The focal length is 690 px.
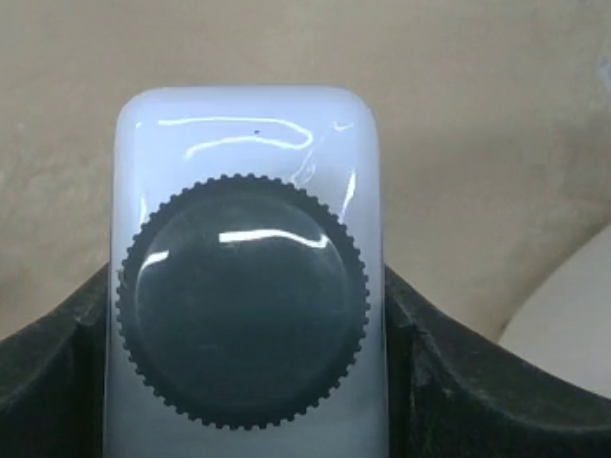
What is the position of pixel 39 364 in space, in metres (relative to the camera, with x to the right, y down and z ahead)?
(-0.035, 0.018, 0.088)

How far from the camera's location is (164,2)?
332 mm

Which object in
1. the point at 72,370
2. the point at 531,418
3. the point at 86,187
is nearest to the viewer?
the point at 531,418

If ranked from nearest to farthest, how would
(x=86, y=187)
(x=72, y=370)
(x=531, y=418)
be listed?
(x=531, y=418), (x=72, y=370), (x=86, y=187)

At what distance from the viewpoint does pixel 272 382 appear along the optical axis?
0.100 metres

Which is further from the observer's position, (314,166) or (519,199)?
(519,199)

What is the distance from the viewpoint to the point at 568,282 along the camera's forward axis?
32.7 cm

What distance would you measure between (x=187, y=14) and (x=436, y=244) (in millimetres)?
168

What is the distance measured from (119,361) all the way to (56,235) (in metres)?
0.234

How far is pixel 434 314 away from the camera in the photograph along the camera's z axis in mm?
112

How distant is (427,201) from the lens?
13.53 inches

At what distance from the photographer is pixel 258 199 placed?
0.103 m

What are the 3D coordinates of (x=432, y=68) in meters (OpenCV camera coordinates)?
(0.063, -0.081, 0.346)

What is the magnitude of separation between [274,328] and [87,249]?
24.6 cm

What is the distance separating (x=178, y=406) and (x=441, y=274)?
0.257 meters

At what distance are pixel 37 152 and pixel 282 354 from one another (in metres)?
0.262

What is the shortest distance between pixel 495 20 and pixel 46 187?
0.240 meters

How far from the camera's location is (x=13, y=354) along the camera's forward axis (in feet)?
0.301

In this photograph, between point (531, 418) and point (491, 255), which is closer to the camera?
point (531, 418)

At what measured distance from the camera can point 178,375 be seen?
99 millimetres

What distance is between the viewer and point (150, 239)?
0.337ft

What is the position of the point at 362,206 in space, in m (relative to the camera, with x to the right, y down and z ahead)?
(0.009, -0.004, 0.113)

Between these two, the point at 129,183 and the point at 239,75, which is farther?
the point at 239,75
